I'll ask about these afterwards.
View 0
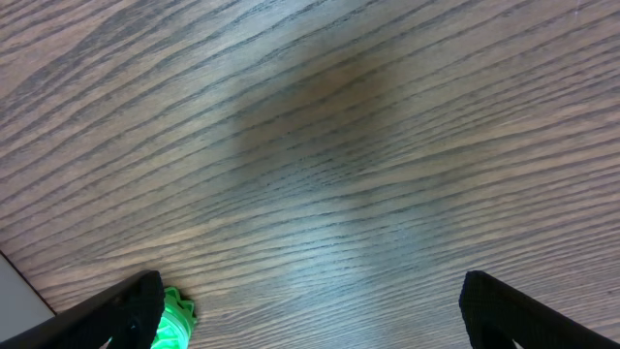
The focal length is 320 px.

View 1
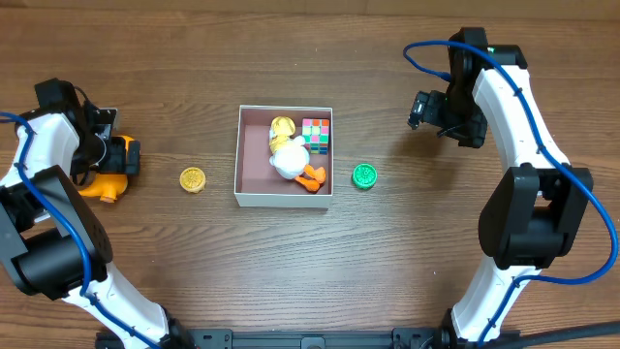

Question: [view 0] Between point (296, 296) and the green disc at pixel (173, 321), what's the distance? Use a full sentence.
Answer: A straight line from point (296, 296) to the green disc at pixel (173, 321) would be 7.9 centimetres long.

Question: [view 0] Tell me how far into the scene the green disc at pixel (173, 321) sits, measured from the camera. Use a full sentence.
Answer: The green disc at pixel (173, 321) has a depth from the camera of 19.8 centimetres.

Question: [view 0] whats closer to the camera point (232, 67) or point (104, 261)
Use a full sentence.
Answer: Between point (232, 67) and point (104, 261), the one closer to the camera is point (232, 67).

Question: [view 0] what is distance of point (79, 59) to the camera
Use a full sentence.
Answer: The camera is separated from point (79, 59) by 15.7 centimetres.

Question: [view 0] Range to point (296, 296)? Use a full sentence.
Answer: Relative to the camera, point (296, 296) sits at a depth of 21.5 centimetres.

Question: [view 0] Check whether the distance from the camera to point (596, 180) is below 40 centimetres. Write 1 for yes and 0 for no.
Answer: 1

